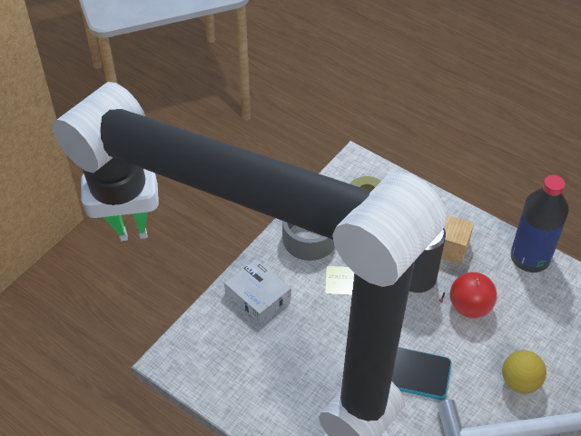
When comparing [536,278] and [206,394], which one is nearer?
[206,394]

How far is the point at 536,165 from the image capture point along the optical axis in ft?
9.185

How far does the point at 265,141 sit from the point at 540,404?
160.7 cm

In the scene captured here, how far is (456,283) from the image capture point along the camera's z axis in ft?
4.829

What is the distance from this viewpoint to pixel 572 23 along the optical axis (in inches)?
126.07

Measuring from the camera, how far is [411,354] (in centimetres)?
144.6

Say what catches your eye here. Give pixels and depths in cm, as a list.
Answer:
- block [457,239]: 153.1 cm
- bottle [540,226]: 146.2 cm

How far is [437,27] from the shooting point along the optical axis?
3188mm

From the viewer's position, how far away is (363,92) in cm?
299.5

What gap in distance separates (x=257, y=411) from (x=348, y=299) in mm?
242

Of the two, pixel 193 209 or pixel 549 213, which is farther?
pixel 193 209

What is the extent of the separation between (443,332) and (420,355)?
0.061 metres

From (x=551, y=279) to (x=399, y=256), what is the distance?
2.406ft

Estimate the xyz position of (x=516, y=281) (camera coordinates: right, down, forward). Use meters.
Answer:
(0.364, 0.102, 1.541)

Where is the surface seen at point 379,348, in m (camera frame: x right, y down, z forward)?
(0.098, 0.143, 1.051)

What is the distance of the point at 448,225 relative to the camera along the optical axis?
1548mm

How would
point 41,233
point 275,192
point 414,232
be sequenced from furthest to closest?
point 41,233
point 275,192
point 414,232

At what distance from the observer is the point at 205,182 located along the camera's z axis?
103.4 centimetres
